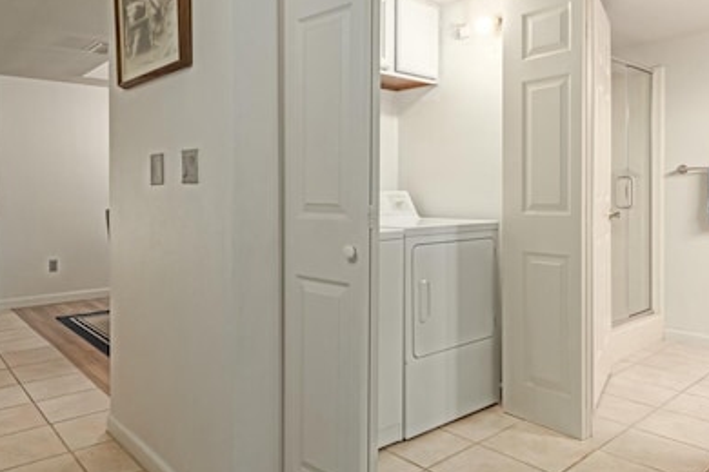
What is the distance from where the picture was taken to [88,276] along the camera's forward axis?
548cm

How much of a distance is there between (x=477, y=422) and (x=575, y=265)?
0.88 m

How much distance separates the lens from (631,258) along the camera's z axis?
414 centimetres

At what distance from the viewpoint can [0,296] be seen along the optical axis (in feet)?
16.1

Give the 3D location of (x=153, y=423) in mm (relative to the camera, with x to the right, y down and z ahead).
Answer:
(-795, 734, 2124)

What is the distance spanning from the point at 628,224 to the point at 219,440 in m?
3.44

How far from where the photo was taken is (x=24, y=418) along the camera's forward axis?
2603mm

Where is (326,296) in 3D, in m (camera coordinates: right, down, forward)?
(-0.09, 0.18, 1.67)

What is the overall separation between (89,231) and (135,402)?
377 cm

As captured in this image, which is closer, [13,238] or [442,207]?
[442,207]

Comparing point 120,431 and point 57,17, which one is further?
point 57,17

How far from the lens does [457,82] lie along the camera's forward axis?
10.1 feet

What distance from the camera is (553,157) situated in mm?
2591

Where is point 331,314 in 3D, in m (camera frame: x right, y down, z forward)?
(-0.08, 0.24, 1.66)

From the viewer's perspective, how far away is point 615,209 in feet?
12.9

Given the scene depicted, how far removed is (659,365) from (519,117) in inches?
82.0

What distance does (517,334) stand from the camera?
110 inches

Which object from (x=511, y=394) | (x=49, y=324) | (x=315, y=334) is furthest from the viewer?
(x=49, y=324)

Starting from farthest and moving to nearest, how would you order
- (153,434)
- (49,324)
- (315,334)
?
(49,324) → (153,434) → (315,334)

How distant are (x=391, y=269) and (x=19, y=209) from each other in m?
4.32

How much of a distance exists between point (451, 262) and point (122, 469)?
1680 millimetres

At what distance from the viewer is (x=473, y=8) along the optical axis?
9.78 feet
